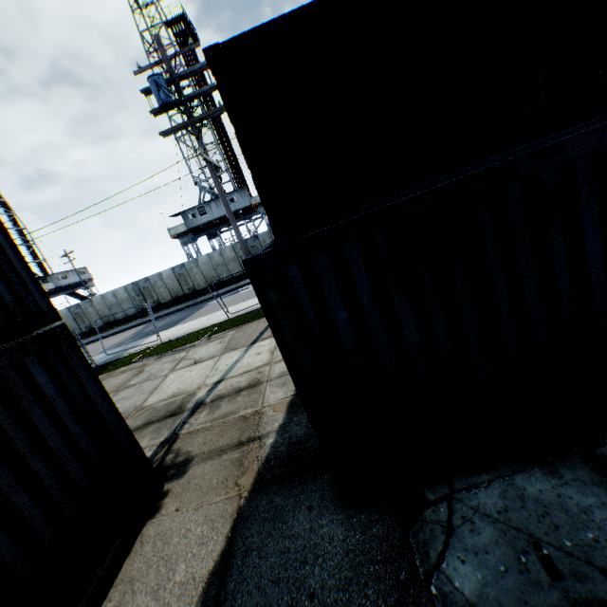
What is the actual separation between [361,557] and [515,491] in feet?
5.39

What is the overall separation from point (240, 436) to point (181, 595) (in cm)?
238

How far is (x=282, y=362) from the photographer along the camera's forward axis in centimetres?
786

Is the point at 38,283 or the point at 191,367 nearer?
the point at 38,283

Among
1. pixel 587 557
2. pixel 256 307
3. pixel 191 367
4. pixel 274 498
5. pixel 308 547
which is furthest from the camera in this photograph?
pixel 256 307

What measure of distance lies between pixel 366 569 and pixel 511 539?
131 cm

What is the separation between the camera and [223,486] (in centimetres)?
450

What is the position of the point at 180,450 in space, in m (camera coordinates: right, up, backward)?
(-2.33, -2.79, -5.75)

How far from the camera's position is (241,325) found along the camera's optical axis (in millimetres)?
12891

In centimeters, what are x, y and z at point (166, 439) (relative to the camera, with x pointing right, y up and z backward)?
(-286, -284, -633)

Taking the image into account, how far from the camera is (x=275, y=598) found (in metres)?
2.87

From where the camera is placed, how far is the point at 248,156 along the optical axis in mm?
4980

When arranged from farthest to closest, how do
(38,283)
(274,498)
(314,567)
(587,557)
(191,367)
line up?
(191,367)
(38,283)
(274,498)
(314,567)
(587,557)

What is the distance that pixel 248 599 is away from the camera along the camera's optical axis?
2.95 metres

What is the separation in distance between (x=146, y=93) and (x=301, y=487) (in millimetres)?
12177

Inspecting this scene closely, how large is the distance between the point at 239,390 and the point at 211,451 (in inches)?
77.1

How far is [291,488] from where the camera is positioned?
157 inches

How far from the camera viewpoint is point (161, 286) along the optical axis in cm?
2848

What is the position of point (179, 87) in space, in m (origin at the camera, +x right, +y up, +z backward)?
(-3.98, 6.94, -9.77)

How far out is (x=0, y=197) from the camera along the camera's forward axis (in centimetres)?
4159

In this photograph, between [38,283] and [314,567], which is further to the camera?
[38,283]

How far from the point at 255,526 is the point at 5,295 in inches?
213

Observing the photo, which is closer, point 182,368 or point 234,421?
point 234,421
